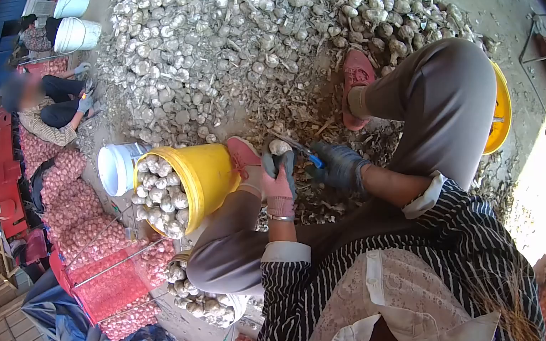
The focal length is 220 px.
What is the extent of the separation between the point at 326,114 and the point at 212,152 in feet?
1.339

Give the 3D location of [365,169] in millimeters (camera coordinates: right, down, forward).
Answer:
(172, -3, 379)

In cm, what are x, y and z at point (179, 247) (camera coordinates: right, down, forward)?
(-53.2, 43.8, 112.0)

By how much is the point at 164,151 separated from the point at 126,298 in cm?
149.7

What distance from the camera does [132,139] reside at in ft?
3.594

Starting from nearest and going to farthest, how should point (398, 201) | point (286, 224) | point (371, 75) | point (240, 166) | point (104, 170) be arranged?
point (398, 201)
point (286, 224)
point (371, 75)
point (240, 166)
point (104, 170)

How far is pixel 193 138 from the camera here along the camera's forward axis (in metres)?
0.918

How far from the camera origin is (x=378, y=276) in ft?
0.793

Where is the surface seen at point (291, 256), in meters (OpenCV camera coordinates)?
(0.038, 0.171, 0.412)

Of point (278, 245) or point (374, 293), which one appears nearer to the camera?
point (374, 293)

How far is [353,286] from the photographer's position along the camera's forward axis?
245 millimetres

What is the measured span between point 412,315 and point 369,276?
0.353 feet

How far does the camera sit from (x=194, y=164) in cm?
60.8

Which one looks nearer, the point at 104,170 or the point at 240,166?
the point at 240,166

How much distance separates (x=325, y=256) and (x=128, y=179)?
0.907m

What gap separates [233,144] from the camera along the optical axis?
78.1cm

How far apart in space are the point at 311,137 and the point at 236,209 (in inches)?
13.14

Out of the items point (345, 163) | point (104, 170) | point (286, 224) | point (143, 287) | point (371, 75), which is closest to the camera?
point (345, 163)

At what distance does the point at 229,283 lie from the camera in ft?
1.548

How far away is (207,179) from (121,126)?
0.934 metres

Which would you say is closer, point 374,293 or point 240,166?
point 374,293

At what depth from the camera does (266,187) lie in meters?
0.445

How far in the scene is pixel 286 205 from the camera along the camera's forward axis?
435 mm
